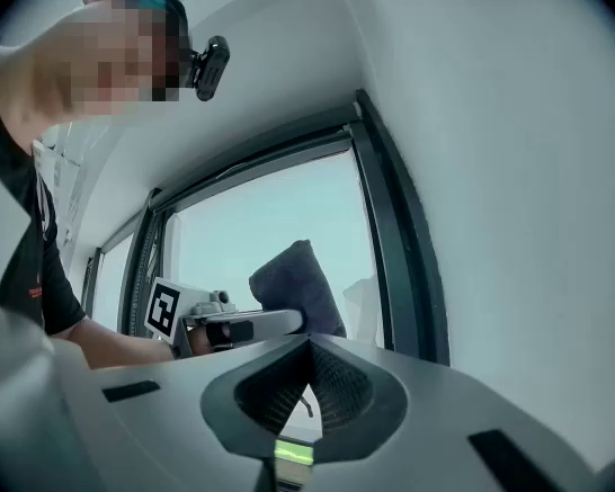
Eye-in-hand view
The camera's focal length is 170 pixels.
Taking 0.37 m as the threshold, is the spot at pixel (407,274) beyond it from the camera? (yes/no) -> no
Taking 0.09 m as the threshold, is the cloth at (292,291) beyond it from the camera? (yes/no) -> yes
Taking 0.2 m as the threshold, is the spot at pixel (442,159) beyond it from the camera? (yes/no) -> no
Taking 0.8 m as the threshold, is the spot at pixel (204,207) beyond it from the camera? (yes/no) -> no
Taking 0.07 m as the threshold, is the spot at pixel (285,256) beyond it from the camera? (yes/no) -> yes
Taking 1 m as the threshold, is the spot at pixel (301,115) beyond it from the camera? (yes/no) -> no
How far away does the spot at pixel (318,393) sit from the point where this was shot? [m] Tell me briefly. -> About 0.083 m.
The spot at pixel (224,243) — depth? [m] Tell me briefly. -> Depth: 0.532 m.
